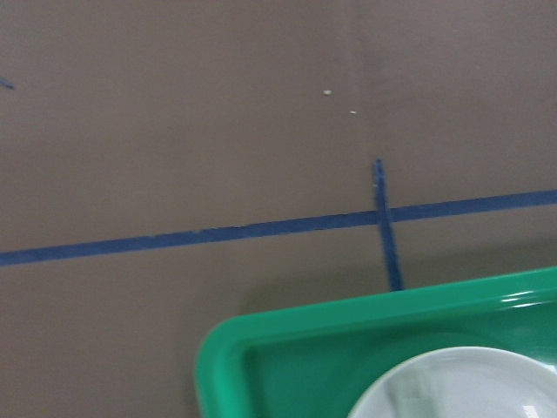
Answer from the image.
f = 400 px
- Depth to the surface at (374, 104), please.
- approx. 291 mm
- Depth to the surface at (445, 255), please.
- approx. 282 mm
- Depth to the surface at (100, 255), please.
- approx. 296 mm
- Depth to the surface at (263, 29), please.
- approx. 301 mm
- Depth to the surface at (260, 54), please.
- approx. 299 mm
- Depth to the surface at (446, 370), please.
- approx. 259 mm
